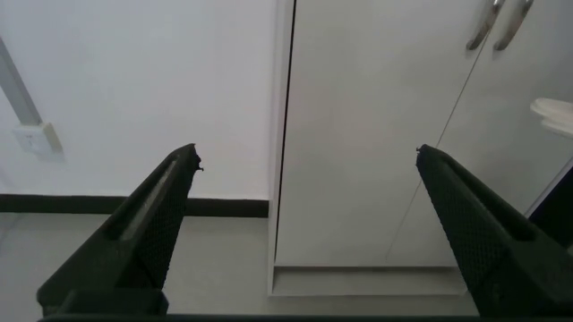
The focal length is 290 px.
Operator: does the spot at (x=198, y=221) exceed 50 cm in distance from the camera
True or false?
Robot: true
Operator: In this picture, how far from the camera is the spot at (x=148, y=83), in centimeters? No need to be exact. Number only.
Robot: 60
Operator: Tell me if the spot at (x=81, y=138) is nearer to the camera than 150 cm. True or false?
Robot: true
Operator: What's the camera depth reading for the spot at (x=318, y=97), in centimeters? No need to be exact. Number only.
Robot: 37
Operator: Verify: the spot at (x=448, y=36) has smaller depth from the camera than the spot at (x=243, y=225). True or false?
Robot: true
Operator: The spot at (x=148, y=83) from the spot at (x=448, y=36), distance, in centimeters? No need to be exact. Number only.
Robot: 54
Operator: Tell me the distance from the viewpoint to the spot at (x=538, y=194). I need it in centimeters. No need to be exact. Number only.
Robot: 50
